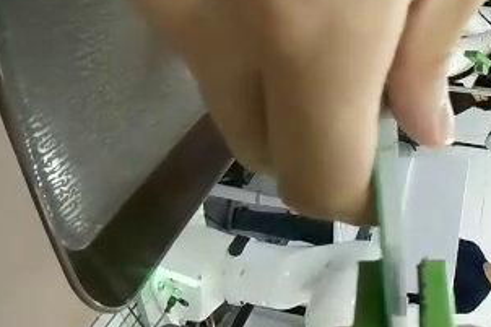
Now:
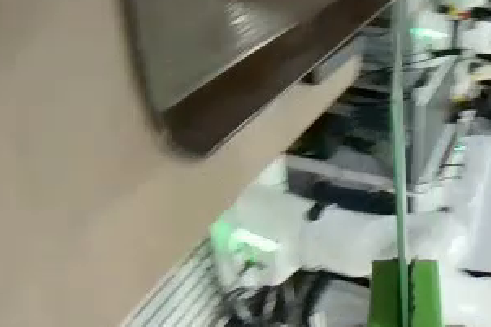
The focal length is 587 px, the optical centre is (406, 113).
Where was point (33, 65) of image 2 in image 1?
out of view
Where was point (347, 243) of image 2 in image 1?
[269, 276]
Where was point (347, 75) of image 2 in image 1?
hidden
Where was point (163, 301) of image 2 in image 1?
out of view
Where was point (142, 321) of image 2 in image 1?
out of view
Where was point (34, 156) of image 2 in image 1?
out of view
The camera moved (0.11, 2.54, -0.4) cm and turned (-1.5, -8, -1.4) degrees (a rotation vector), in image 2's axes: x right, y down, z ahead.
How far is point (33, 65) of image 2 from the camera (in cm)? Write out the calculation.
Match in image 1: out of view, so can't triangulate
Depth by eye ≈ 39.2 cm
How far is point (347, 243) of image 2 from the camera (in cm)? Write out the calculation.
Match in image 1: (269, 276)
Lens distortion: too large to triangulate
Depth by eye ≈ 95.3 cm
